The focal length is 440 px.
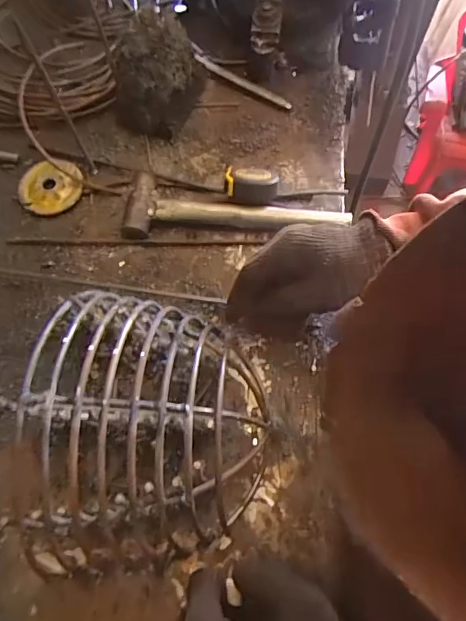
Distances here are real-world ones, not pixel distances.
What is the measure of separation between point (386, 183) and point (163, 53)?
1.206 m

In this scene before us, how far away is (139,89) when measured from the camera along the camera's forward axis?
47.9cm

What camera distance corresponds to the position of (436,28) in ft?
5.304

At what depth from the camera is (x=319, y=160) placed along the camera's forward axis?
52.6cm

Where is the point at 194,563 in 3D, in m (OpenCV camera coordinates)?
(-0.032, 0.210, 0.365)

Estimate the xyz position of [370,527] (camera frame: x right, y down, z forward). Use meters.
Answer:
(0.051, 0.081, 0.163)

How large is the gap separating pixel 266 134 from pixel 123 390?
0.348 m

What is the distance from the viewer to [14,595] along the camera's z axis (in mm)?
352

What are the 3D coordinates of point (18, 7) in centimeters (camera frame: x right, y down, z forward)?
(-29.1, -41.0, 59.5)

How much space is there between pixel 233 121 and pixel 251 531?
1.485ft

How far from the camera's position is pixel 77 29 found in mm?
588

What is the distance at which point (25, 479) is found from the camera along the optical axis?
392 millimetres

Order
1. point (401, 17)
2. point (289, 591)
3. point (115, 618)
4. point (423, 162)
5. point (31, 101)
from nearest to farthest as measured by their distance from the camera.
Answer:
1. point (289, 591)
2. point (115, 618)
3. point (31, 101)
4. point (401, 17)
5. point (423, 162)

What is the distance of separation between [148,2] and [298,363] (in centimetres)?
54.6

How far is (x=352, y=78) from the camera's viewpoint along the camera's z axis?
1.494 m

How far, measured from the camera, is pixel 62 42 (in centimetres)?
58.3

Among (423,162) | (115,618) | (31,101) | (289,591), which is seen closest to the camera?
(289,591)

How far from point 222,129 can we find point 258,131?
1.73 inches

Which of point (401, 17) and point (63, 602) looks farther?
point (401, 17)

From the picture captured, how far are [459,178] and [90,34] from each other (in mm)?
1234

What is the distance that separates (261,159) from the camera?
52.9 cm

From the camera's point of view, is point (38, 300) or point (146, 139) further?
point (146, 139)

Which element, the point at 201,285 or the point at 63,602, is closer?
the point at 63,602
